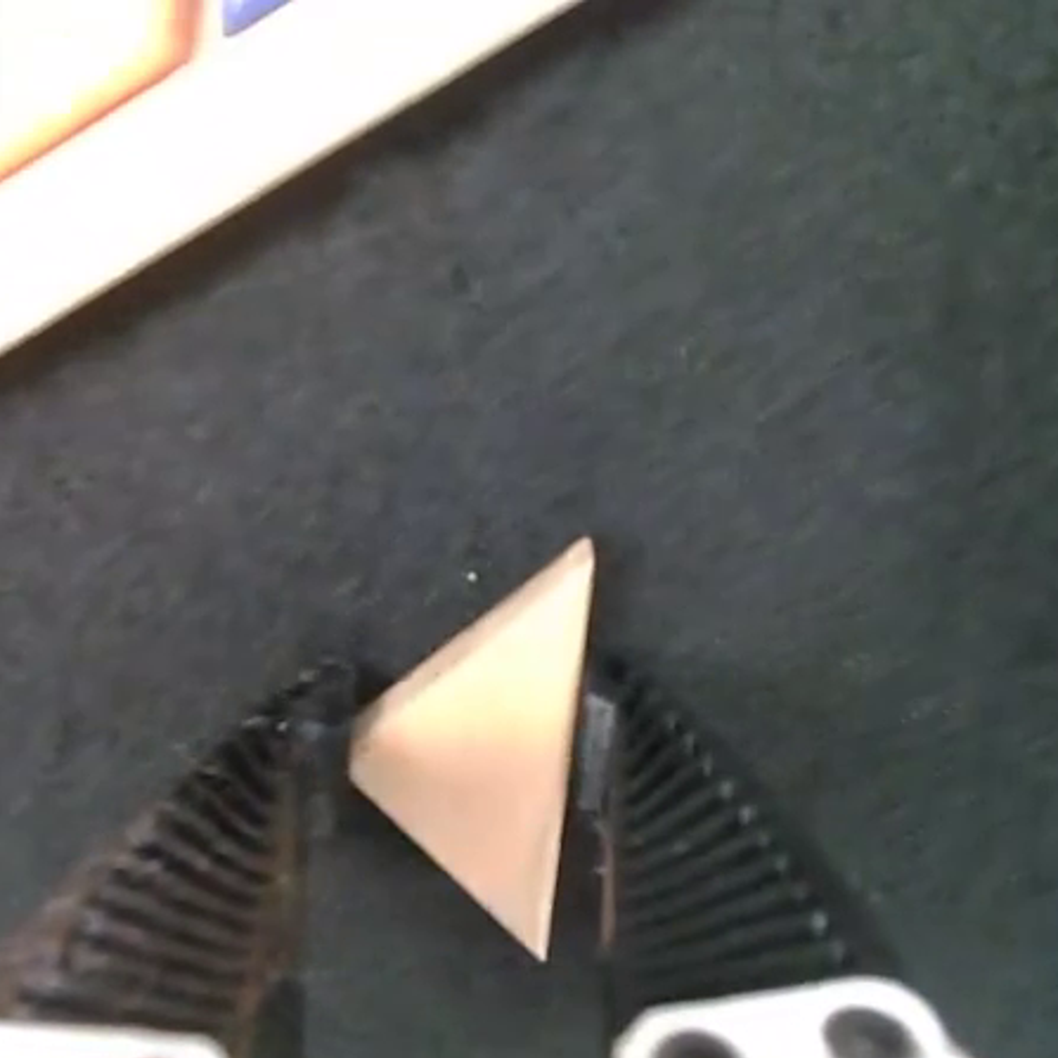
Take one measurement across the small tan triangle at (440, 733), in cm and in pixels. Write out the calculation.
True size ~ 2.4 cm
Opposite edges: (355, 722), (571, 750)
Size in the image = sqrt((571 - 355)**2 + (750 - 722)**2) = 218 px
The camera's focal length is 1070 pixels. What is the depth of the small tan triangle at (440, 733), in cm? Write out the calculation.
Depth = focal length * true size / size in the image = 1070 * 2.4 / 218 = 11.8 cm
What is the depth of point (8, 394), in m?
0.11
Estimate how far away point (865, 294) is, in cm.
11.1
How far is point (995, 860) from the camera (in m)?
0.14
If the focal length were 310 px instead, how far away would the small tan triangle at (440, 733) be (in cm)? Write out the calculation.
Depth = focal length * true size / size in the image = 310 * 2.4 / 218 = 3.4 cm
